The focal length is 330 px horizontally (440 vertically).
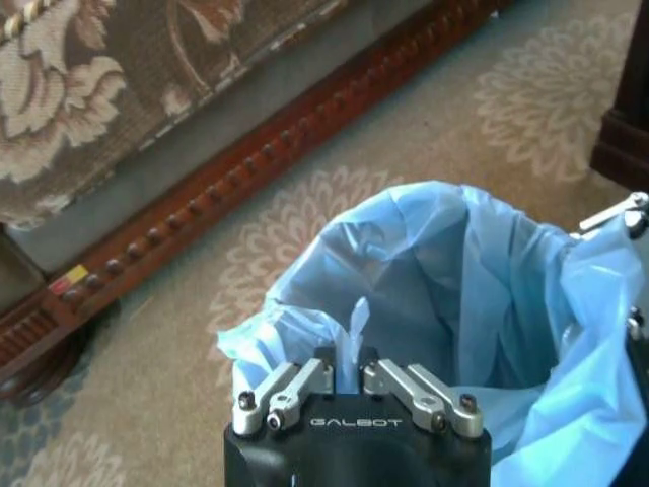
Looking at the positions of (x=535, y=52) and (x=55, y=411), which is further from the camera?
(x=535, y=52)

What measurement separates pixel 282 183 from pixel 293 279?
0.558 metres

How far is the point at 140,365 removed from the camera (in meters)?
0.616

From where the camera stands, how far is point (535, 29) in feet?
2.621

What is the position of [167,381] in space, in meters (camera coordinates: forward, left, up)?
(0.577, 0.285, -0.179)

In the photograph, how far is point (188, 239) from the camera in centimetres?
63.0

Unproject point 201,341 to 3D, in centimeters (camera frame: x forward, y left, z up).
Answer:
(60.3, 23.5, -13.1)

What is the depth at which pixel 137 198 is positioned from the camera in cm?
56.9

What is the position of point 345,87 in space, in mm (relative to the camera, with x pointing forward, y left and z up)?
(652, -31, 235)

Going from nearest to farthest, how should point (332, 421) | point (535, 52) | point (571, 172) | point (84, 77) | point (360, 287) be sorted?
1. point (332, 421)
2. point (360, 287)
3. point (84, 77)
4. point (571, 172)
5. point (535, 52)

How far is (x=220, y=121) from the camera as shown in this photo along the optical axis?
22.88 inches

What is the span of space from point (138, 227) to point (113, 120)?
0.188m

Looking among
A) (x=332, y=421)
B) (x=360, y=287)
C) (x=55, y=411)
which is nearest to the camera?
(x=332, y=421)

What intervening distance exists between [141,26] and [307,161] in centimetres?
43.5

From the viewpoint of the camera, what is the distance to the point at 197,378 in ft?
1.845

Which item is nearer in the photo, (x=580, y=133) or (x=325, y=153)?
(x=580, y=133)

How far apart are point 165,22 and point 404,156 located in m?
0.474

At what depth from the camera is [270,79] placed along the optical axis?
1.946ft

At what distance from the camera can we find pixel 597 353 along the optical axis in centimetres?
15.9

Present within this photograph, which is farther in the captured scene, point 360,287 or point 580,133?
point 580,133

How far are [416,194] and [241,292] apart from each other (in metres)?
0.459

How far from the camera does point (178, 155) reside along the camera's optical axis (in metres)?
0.572

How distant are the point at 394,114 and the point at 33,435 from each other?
886 mm
